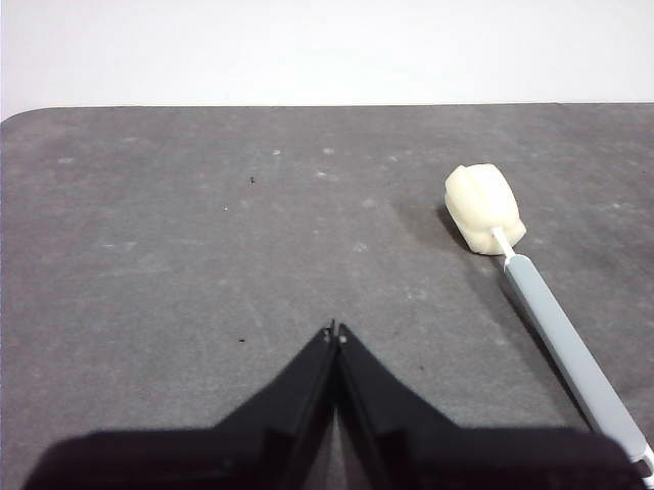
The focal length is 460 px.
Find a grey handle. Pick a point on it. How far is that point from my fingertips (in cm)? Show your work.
Where the fingertips would meet: pixel (334, 339), depth ~ 13.3 cm
Grey handle: pixel (607, 413), depth ~ 24.2 cm
Ahead = object depth - fingertip depth = 24.2 - 13.3 = 10.9 cm
Right of the fingertips ~ 14.1 cm
Down from the fingertips ~ 6.0 cm
Distance = sqrt(ahead**2 + right**2 + down**2) = sqrt(10.9**2 + 14.1**2 + 6.0**2) = 18.8 cm
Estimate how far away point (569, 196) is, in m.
0.485
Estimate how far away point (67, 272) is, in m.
0.345
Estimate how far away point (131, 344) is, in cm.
28.6
